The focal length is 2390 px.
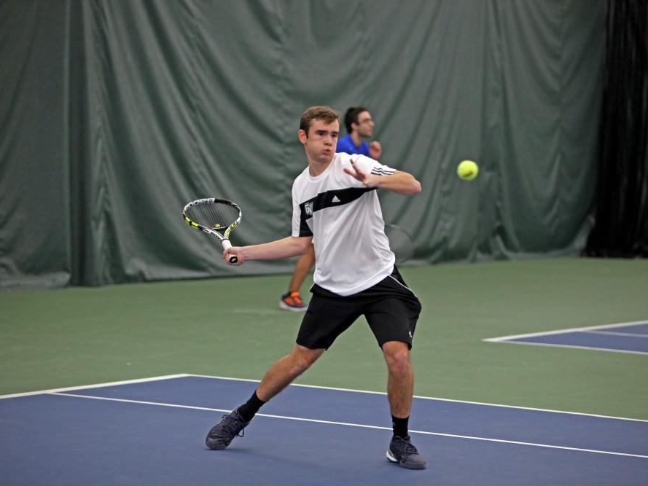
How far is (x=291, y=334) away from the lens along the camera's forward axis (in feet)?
52.1

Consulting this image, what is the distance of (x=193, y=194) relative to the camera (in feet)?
75.9

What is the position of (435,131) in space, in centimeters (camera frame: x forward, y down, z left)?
(2774, -129, -129)

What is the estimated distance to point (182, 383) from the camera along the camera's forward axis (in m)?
12.3

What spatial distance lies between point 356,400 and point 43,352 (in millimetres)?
3453

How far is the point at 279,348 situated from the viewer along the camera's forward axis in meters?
14.7

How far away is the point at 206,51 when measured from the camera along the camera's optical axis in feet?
76.1

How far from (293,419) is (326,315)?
4.54 feet

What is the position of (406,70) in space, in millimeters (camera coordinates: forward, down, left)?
(26974, -1950, -930)

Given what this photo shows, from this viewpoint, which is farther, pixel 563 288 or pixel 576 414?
pixel 563 288

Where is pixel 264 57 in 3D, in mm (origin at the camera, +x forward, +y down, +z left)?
(24162, -1879, 604)

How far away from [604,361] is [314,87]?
1151 centimetres

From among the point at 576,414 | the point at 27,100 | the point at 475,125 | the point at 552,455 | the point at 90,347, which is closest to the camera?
the point at 552,455

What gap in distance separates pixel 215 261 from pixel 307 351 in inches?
567

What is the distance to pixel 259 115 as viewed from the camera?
79.2ft

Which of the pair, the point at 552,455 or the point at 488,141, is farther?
the point at 488,141

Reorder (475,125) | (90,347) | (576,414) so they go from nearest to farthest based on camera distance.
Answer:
(576,414) → (90,347) → (475,125)

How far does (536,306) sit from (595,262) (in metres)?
9.84

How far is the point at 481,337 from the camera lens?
52.1 ft

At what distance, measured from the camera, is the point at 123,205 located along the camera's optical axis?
22134mm

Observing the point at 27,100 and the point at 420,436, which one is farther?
the point at 27,100

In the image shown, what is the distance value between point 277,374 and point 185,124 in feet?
45.6

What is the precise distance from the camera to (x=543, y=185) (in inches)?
1210
